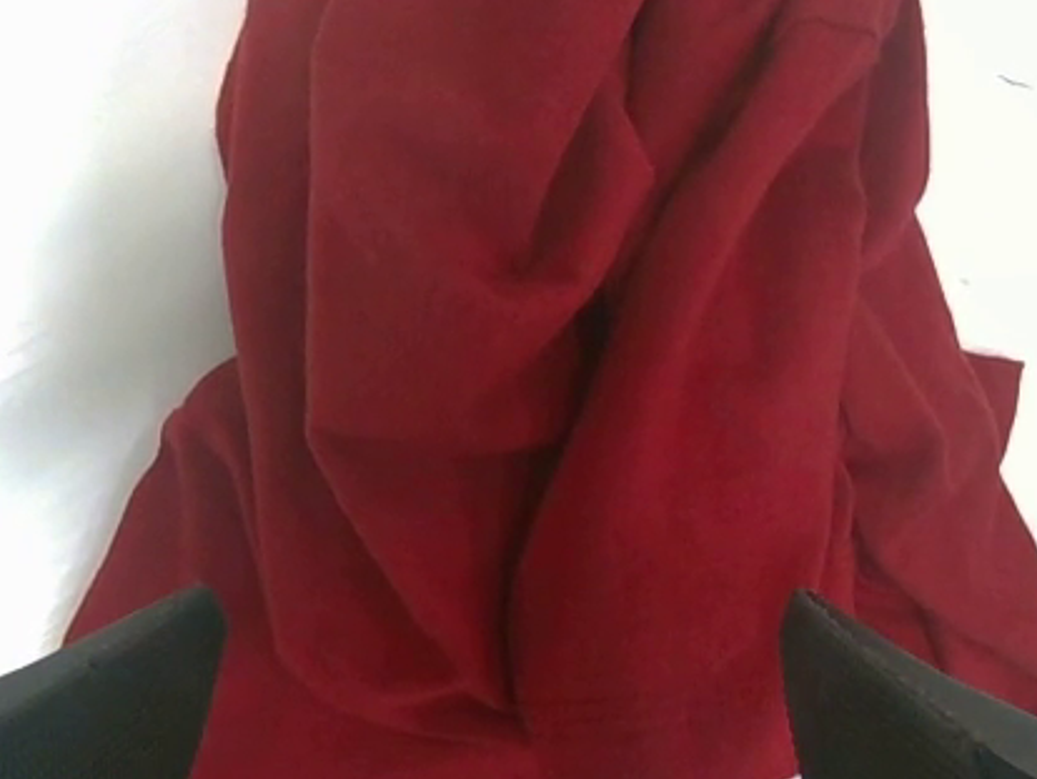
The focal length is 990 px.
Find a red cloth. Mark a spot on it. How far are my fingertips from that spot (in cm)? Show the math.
Where the fingertips would meet: pixel (493, 607), depth ~ 14.9 cm
Red cloth: pixel (584, 464), depth ~ 21.4 cm
Forward = object depth - fingertip depth = 21.4 - 14.9 = 6.5 cm
Right of the fingertips ~ 1.7 cm
Down from the fingertips ~ -2.4 cm
Straight-line distance = sqrt(forward**2 + right**2 + down**2) = sqrt(6.5**2 + 1.7**2 + (-2.4)**2) = 7.1 cm
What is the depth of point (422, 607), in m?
0.207
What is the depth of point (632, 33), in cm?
23.5
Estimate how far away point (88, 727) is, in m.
0.106
